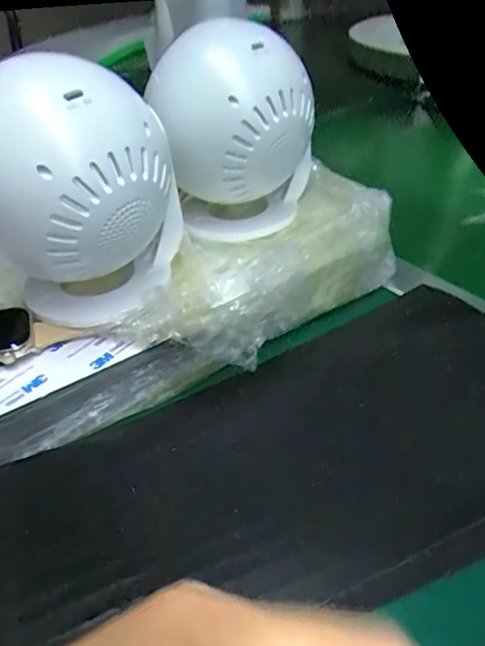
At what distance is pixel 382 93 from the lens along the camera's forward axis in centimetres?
80.2

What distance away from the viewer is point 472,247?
88.4cm

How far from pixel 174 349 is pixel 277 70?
17.0cm

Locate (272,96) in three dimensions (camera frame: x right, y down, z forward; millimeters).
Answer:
(17, -128, 294)

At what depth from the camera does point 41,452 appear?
265 mm

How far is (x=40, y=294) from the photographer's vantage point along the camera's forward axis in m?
0.30

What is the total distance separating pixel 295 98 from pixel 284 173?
0.166ft

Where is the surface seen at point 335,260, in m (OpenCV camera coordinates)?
(0.060, -0.040, 0.336)

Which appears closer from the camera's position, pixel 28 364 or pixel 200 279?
pixel 28 364

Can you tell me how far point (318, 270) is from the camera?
0.33 meters

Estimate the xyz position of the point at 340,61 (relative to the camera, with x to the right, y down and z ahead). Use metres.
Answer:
(0.141, -0.376, 0.746)

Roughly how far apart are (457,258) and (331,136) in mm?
303

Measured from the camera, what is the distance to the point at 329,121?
0.81 meters

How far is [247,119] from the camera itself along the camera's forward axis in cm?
29.1

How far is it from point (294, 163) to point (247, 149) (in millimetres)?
57

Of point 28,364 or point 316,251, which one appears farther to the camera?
point 316,251

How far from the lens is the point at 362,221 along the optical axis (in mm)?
332

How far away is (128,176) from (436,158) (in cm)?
73.8

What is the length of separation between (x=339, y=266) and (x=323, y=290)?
0.02 metres

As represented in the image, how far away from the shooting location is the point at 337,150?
86.1 cm

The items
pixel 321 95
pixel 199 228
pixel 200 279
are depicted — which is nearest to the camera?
pixel 200 279

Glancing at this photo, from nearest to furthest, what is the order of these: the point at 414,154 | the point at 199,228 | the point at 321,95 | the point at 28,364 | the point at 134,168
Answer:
the point at 134,168 → the point at 28,364 → the point at 199,228 → the point at 321,95 → the point at 414,154

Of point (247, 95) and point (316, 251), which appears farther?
point (316, 251)
